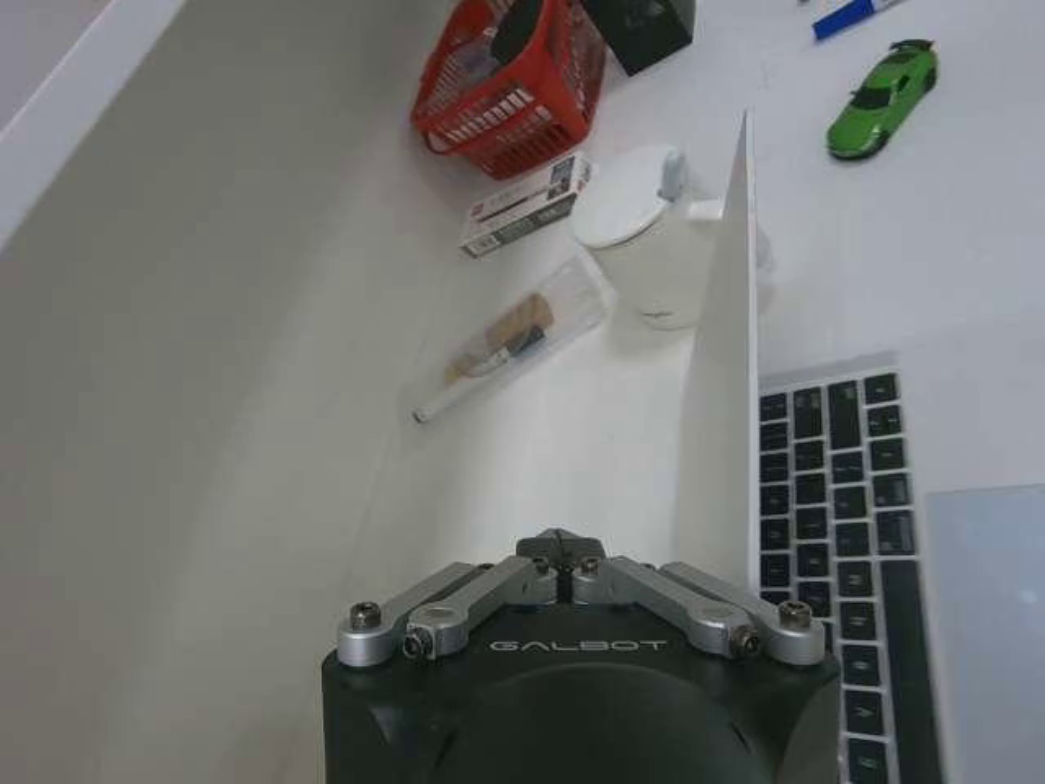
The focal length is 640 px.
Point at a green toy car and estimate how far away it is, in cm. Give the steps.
Position in the image: (882, 97)
Endpoints: (860, 82), (906, 119)
Apparent span = √((906 - 860)² + (119 - 82)²) = 59 px
Real span ≈ 3.9 cm
Distance = focal length · real span / apparent span = 640 · 3.9 / 59 = 42.3 cm
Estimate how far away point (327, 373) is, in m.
0.57
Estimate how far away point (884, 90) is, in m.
0.41
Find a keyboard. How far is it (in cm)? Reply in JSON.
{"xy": [833, 492], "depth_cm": 32.2}
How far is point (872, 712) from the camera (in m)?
0.27
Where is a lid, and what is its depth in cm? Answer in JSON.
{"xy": [621, 200], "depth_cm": 40.4}
